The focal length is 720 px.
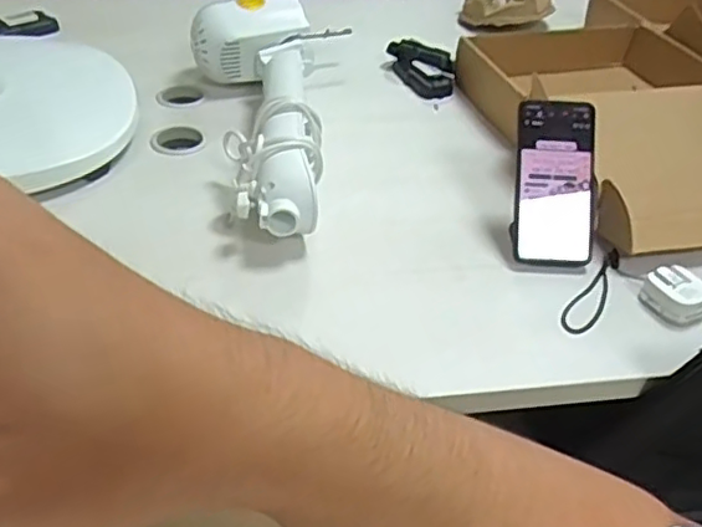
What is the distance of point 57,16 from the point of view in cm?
116.0

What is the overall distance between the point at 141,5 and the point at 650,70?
824mm

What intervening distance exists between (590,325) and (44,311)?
57.9 centimetres

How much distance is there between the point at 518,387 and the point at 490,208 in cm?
25.3

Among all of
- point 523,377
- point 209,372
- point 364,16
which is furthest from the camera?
point 364,16

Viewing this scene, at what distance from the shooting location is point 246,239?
0.731 m

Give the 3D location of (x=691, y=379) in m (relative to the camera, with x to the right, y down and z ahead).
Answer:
(0.277, 0.095, 0.585)

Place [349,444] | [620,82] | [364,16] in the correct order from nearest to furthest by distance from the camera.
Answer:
[349,444] < [620,82] < [364,16]

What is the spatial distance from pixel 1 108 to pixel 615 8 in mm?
946

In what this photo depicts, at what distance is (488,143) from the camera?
91.0cm

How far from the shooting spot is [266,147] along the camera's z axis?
72.4cm

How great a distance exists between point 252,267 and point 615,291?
0.350 meters

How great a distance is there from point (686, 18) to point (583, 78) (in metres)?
0.171

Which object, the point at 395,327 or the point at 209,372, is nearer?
the point at 209,372

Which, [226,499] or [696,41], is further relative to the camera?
[696,41]

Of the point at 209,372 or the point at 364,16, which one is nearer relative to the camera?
the point at 209,372

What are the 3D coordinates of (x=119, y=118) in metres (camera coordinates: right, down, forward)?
(-0.280, -0.176, 0.872)

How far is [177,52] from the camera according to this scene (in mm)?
1095

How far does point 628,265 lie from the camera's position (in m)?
0.715

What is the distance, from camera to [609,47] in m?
1.127

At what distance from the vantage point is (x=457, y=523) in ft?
0.753

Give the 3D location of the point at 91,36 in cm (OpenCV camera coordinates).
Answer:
(-42.0, -36.6, 116.1)

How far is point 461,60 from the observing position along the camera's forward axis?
3.337ft
